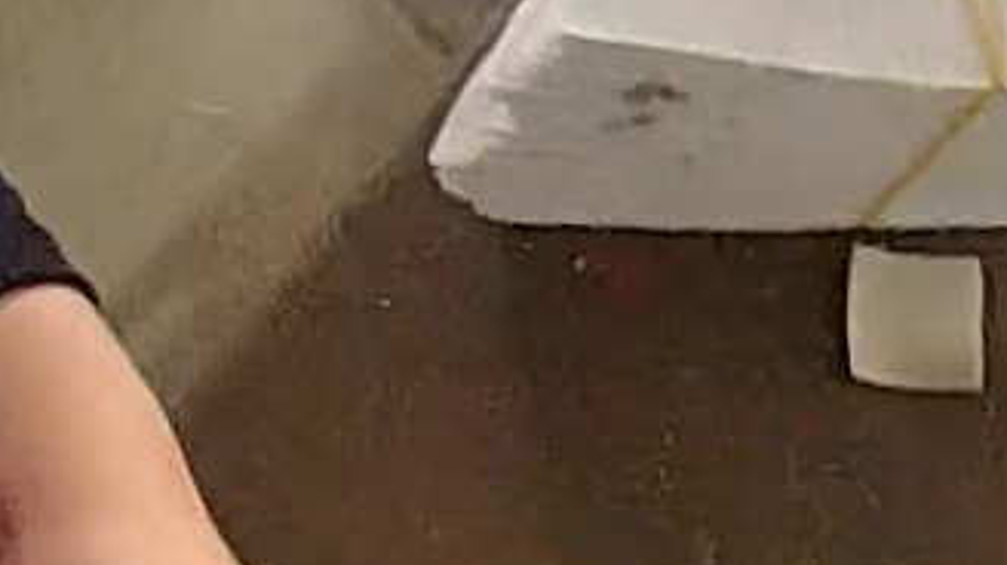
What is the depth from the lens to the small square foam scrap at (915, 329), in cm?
43.3
